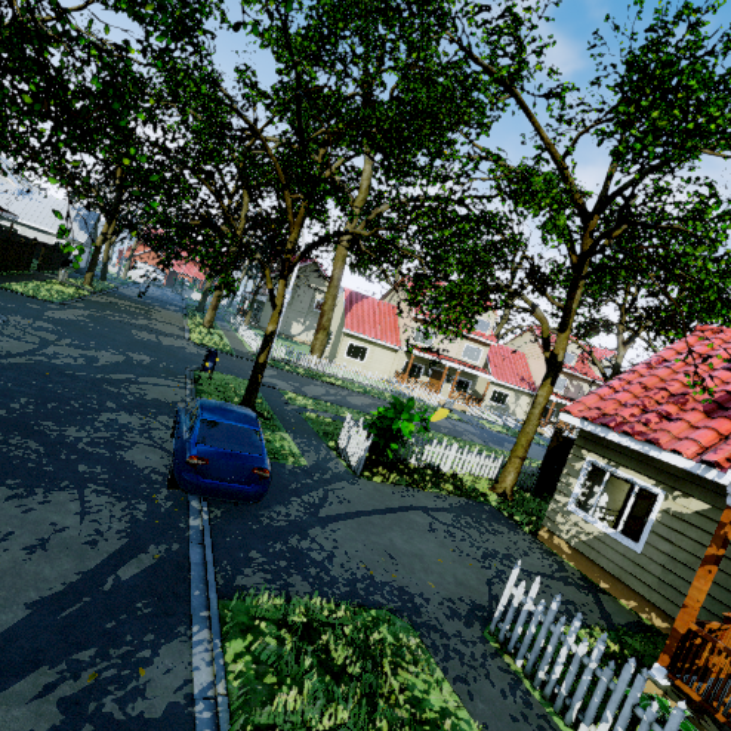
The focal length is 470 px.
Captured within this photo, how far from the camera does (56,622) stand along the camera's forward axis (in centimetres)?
461

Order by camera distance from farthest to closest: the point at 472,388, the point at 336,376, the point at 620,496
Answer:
the point at 472,388 > the point at 336,376 > the point at 620,496

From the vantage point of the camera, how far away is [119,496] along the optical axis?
7.44 metres

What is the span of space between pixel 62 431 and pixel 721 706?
442 inches

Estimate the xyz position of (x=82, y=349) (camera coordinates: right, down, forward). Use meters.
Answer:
(-10.14, -0.54, 16.06)

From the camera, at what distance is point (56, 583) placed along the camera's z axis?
511cm

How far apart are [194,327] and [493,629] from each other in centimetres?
3158

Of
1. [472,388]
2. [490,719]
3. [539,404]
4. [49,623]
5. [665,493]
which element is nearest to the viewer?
[49,623]

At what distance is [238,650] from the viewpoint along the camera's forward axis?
206 inches

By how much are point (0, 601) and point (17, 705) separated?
1323mm

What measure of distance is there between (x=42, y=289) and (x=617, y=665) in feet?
101

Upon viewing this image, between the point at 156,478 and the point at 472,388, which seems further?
the point at 472,388

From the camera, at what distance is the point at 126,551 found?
615 cm

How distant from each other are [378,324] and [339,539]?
32.5 meters

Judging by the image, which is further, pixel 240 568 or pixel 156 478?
pixel 156 478

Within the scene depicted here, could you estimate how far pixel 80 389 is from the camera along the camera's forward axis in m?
11.9

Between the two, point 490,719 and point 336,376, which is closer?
point 490,719

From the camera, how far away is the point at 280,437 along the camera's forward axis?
45.2ft

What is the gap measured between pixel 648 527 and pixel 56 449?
38.7 ft

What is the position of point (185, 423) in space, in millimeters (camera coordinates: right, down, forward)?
(-3615, 1176, 9161)

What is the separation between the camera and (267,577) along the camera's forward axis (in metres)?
6.72

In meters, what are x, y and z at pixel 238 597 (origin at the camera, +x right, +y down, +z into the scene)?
(-1.69, 3.06, 6.11)

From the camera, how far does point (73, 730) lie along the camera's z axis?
366 cm
